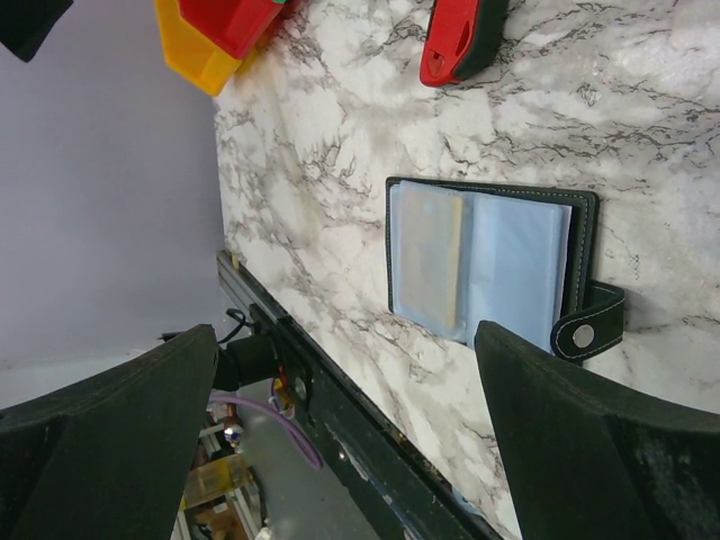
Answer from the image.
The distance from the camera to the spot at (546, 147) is 21 centimeters.
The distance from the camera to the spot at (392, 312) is 34 centimeters.
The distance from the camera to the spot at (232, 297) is 79 centimeters.
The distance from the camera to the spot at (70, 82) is 61 centimeters.
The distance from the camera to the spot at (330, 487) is 55 centimeters.
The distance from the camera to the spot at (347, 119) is 36 centimeters.
